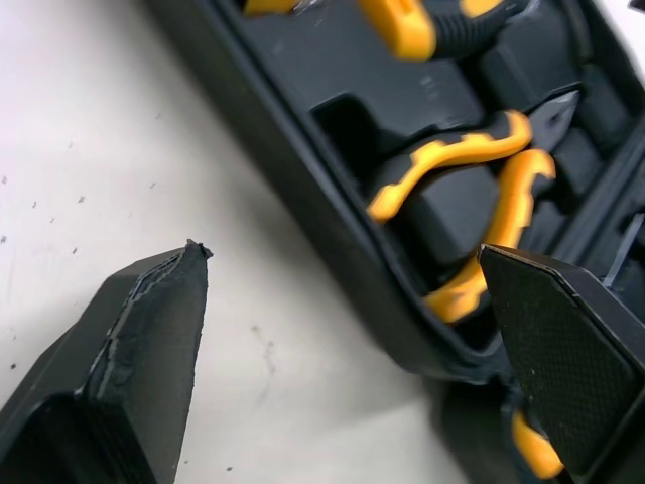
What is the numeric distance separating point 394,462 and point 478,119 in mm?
128

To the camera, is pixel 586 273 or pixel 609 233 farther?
pixel 609 233

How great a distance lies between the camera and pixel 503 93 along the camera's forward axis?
0.547 ft

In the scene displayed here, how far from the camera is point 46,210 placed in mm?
98

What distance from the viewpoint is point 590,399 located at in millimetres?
62

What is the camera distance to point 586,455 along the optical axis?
64 mm

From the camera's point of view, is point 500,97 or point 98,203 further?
point 500,97

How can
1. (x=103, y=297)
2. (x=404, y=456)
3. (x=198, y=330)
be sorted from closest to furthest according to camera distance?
(x=103, y=297)
(x=198, y=330)
(x=404, y=456)

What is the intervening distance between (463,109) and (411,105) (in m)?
0.03

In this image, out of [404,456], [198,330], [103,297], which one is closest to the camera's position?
[103,297]

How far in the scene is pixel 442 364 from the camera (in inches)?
4.40

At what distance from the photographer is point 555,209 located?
0.16 m

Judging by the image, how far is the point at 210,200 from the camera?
0.12m

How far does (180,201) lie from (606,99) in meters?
0.21

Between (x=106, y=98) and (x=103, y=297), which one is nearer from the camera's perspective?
(x=103, y=297)

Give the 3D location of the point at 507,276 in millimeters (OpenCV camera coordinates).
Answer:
(40, 8, 86)

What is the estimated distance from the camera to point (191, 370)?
83 mm

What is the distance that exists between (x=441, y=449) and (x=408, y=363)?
34 millimetres

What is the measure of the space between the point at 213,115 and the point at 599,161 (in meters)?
0.17

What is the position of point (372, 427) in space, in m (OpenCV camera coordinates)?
(0.015, 0.058, 0.122)

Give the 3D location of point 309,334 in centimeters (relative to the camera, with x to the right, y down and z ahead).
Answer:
(-0.4, 2.8, 12.0)

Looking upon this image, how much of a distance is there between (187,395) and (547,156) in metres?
0.16

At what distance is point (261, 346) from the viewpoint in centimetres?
11.2
